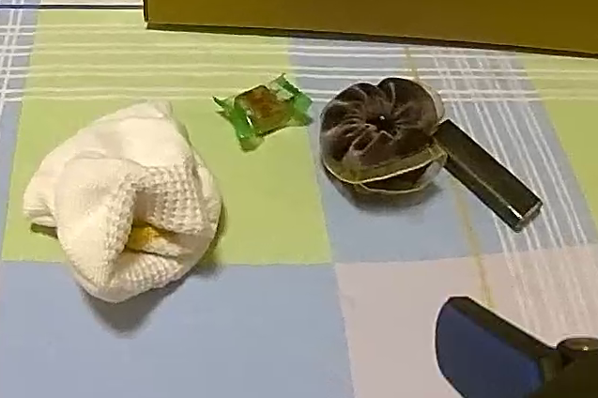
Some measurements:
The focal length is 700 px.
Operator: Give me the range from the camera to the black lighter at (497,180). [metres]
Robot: About 0.331 m.
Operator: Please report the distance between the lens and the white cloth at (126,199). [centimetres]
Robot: The white cloth at (126,199) sits about 26.1 cm away.
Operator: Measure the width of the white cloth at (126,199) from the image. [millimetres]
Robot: I'd estimate 69 mm.
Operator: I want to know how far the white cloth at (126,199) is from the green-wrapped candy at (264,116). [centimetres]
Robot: It comes to 10.8 cm.
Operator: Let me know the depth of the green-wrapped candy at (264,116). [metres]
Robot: The camera is 0.346 m from the green-wrapped candy at (264,116).
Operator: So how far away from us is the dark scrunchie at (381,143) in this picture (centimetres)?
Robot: Roughly 30.9 cm from the viewpoint.
